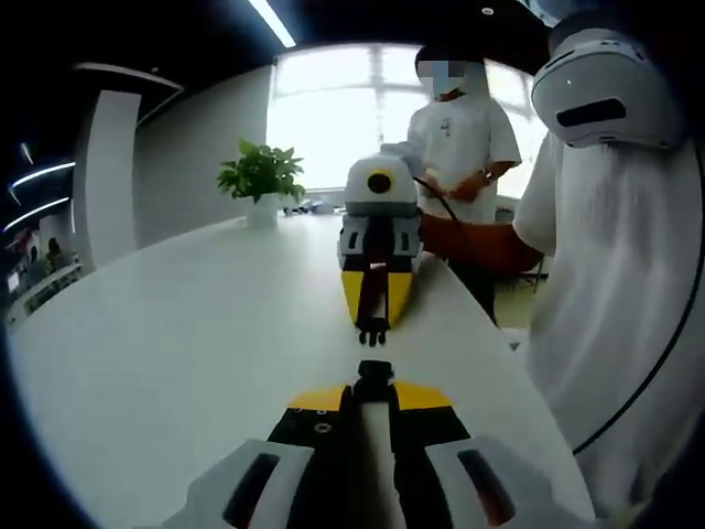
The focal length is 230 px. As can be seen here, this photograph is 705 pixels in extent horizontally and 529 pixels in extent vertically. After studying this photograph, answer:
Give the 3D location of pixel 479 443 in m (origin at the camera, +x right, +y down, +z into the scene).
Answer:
(0.036, 0.051, 0.052)

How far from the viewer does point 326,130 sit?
202.1 cm

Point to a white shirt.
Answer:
(463, 138)

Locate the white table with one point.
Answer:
[165,353]

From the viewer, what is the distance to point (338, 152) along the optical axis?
6.904ft

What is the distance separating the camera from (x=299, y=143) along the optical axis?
207.1cm

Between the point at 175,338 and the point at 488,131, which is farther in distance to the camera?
the point at 488,131

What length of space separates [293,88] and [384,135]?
1166mm

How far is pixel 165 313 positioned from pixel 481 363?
0.332 m

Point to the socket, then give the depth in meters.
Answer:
[375, 377], 0.131 meters

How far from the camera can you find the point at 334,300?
0.245 m

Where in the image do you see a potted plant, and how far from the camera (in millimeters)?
(261, 176), 750 millimeters

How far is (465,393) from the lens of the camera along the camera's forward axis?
11.9 centimetres

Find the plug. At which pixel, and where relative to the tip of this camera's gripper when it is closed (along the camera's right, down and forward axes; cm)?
(372,327), offset (1.0, -1.0, 6.1)

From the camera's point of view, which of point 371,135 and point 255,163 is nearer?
point 255,163

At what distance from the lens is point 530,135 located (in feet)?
5.779

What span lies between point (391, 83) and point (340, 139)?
85.7 centimetres

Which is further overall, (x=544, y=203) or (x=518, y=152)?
(x=518, y=152)

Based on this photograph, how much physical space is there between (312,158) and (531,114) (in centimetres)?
260.0

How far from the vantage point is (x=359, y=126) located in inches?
78.68

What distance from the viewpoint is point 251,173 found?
0.727 meters

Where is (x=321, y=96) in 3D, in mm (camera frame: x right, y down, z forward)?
(-441, -1890, 1872)
